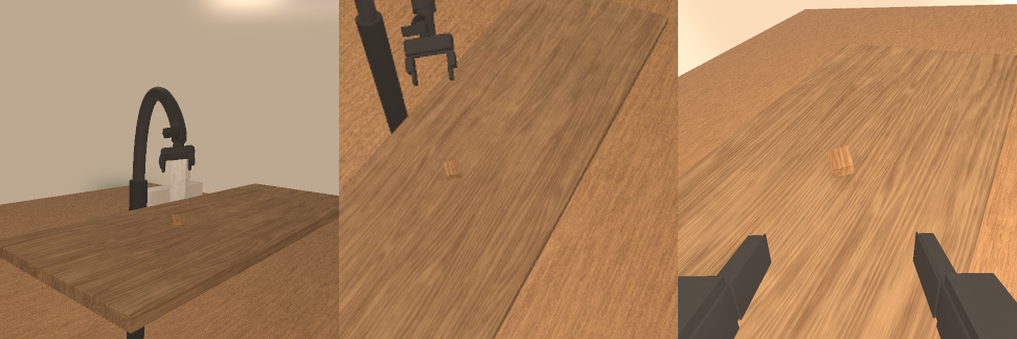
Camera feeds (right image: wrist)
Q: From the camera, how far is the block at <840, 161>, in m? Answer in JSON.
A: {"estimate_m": 0.323}
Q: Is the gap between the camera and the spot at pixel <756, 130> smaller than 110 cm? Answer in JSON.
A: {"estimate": true}
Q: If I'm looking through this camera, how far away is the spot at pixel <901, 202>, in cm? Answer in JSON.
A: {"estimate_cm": 28.3}
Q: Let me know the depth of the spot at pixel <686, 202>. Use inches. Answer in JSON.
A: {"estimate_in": 14.3}
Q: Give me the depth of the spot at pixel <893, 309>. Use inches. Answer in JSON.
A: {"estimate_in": 8.2}
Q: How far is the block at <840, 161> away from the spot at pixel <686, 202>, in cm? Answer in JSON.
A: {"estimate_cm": 28.6}
